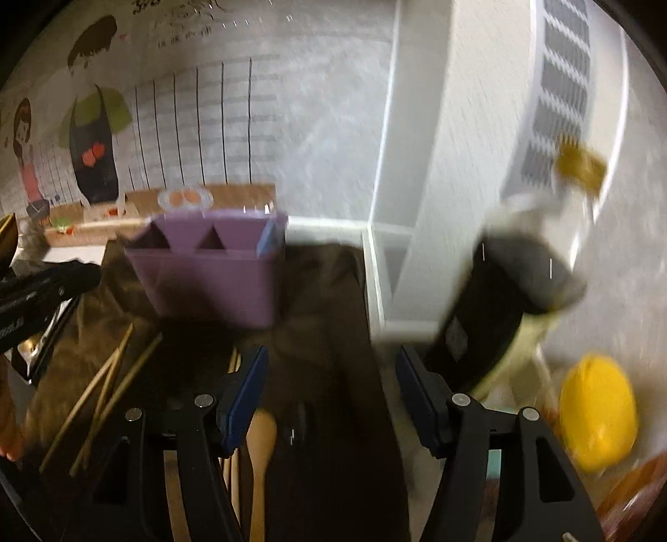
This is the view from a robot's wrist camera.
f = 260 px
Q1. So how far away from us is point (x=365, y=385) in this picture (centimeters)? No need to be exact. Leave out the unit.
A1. 21

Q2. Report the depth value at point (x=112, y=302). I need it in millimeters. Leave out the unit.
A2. 282

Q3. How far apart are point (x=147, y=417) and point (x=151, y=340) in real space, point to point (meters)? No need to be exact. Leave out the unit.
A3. 0.26

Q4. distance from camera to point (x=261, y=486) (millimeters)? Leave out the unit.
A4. 165

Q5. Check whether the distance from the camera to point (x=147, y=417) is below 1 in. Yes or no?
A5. no

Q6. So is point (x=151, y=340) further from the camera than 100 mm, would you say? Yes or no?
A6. yes

